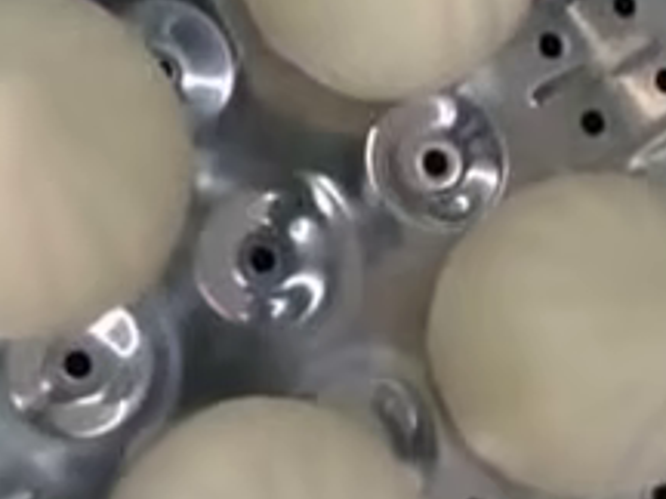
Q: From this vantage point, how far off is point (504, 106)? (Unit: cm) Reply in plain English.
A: The camera sees point (504, 106) at a depth of 27.1 cm.
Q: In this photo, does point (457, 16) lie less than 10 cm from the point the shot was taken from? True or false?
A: False
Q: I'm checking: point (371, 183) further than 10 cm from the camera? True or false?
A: True
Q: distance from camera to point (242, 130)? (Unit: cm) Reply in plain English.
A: Relative to the camera, point (242, 130) sits at a depth of 25.1 cm.
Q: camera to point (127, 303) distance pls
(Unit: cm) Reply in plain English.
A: Along the camera's viewing axis, point (127, 303) is 23.6 cm out.
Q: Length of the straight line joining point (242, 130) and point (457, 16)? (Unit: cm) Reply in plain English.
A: The 3D distance between point (242, 130) and point (457, 16) comes to 5.7 cm.
